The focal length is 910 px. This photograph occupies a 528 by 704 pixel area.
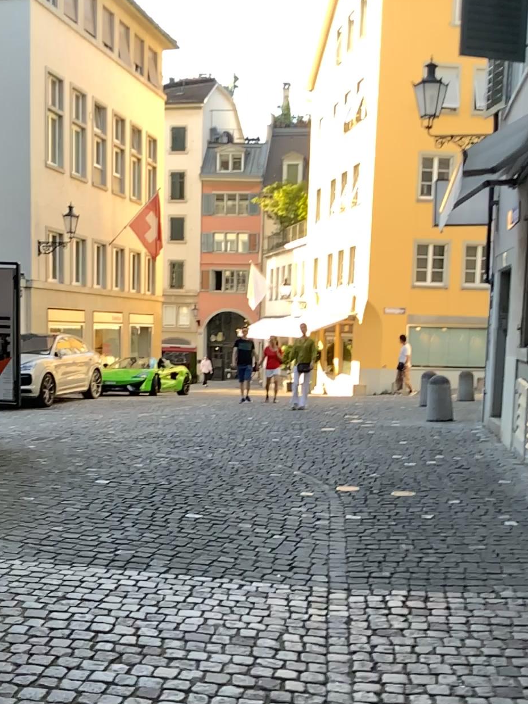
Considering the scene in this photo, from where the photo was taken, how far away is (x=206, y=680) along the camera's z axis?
10.7ft

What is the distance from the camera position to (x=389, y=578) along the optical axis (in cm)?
472

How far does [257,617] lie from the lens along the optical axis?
4.06 meters

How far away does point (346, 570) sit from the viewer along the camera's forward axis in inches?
192

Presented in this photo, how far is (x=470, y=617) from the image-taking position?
13.4ft

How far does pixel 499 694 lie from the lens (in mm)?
3224

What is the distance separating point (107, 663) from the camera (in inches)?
132

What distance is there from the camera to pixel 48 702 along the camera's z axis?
2.97 meters
